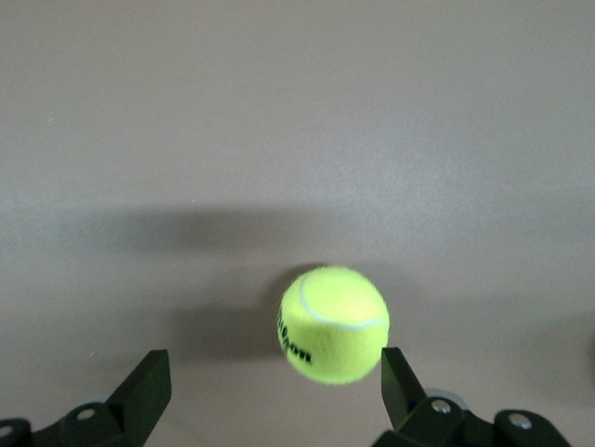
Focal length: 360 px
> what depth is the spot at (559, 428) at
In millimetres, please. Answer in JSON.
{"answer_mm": 252}
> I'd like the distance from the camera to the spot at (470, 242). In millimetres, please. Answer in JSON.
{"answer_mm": 249}
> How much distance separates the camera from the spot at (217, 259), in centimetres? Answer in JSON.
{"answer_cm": 24.9}
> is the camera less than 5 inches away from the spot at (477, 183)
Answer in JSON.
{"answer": false}
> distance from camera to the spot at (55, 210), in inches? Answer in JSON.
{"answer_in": 9.7}
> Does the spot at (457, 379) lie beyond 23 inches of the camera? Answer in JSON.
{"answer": false}
